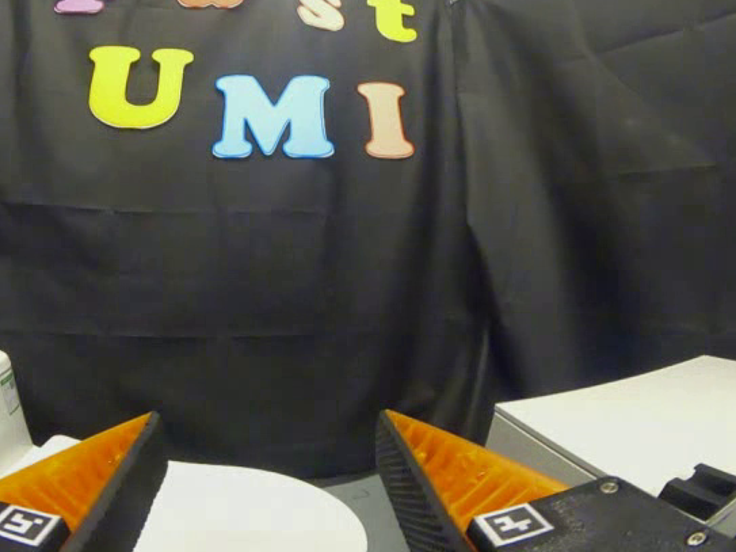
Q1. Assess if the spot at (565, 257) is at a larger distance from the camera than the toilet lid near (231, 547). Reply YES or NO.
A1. YES

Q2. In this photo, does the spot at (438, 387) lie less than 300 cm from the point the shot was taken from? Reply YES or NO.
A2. YES

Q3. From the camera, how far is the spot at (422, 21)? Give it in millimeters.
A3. The spot at (422, 21) sits about 1440 mm away.

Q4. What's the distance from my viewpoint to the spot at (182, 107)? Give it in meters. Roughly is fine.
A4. It's about 1.08 m away.

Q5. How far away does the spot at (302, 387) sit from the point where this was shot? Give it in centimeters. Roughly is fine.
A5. It's 117 cm away.

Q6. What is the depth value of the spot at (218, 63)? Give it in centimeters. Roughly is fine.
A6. It's 113 cm away.

